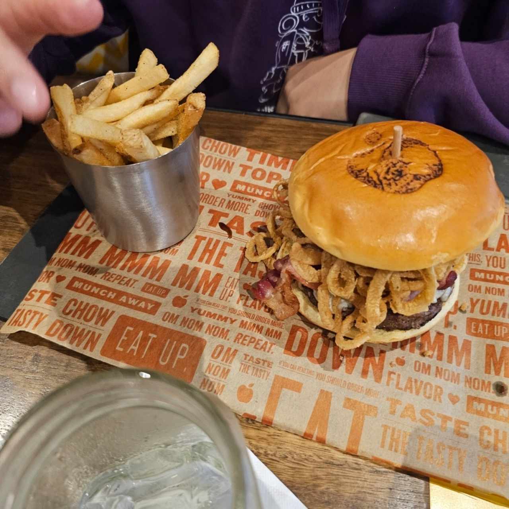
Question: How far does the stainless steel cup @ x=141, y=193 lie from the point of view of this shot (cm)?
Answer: 36.0cm

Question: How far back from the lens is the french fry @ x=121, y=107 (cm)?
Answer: 33.8cm

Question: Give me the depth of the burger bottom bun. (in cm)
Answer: 33.6cm

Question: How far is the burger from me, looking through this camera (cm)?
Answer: 30.5cm

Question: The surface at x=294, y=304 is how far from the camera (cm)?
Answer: 36.4cm

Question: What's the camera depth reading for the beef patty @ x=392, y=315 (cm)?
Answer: 33.2cm

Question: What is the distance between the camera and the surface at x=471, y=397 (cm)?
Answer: 32.6cm

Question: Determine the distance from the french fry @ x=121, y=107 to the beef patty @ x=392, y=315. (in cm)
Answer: 18.4cm

